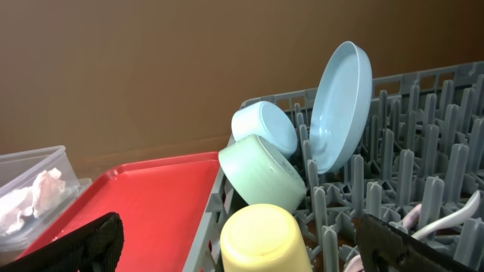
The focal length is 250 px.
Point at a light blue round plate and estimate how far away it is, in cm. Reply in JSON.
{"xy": [343, 95], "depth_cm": 37.3}
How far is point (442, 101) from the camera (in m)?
0.433
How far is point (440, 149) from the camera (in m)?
0.372
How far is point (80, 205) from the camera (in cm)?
47.2
